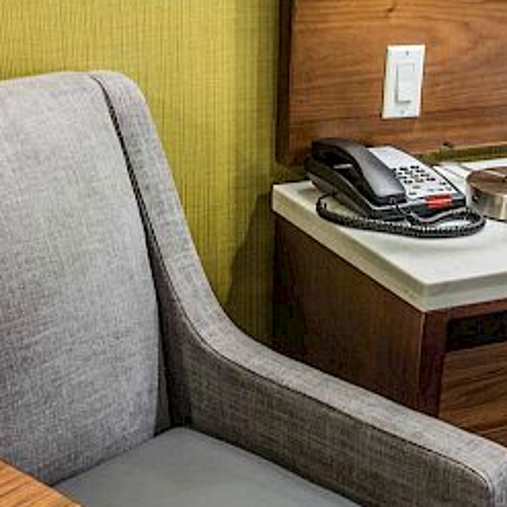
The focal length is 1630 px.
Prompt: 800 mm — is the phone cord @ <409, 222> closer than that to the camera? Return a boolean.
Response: false

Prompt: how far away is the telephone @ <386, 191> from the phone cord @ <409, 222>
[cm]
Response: approx. 4.7 cm

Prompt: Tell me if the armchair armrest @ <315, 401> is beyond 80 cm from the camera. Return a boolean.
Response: true

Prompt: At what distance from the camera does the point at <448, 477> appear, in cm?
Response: approx. 171.4 cm

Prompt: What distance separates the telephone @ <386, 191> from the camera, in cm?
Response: approx. 196.1 cm

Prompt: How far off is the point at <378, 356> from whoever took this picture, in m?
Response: approx. 1.953 m

